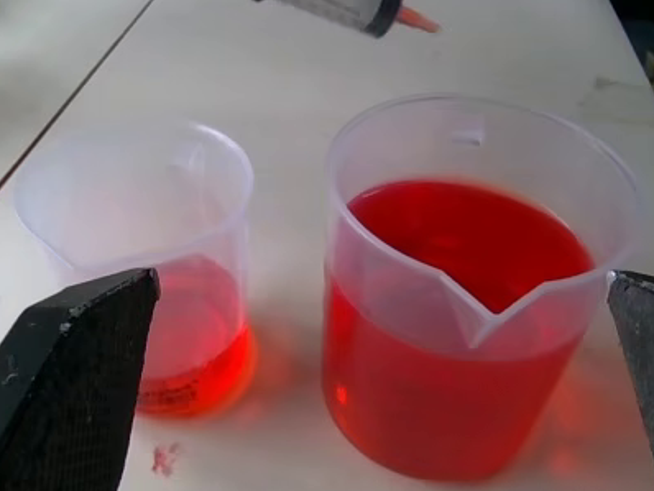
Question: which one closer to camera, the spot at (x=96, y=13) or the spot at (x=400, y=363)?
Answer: The spot at (x=400, y=363).

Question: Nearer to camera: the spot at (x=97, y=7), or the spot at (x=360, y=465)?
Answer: The spot at (x=360, y=465).

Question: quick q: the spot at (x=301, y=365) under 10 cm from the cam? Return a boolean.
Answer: False

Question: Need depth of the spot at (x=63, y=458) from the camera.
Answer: Roughly 6.7 cm.

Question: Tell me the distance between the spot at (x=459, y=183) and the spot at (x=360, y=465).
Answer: Roughly 10.7 cm.

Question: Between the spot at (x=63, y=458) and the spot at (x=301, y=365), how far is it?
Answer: Roughly 19.4 cm.

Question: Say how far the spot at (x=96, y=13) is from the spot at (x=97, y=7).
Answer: Roughly 1.1 cm.

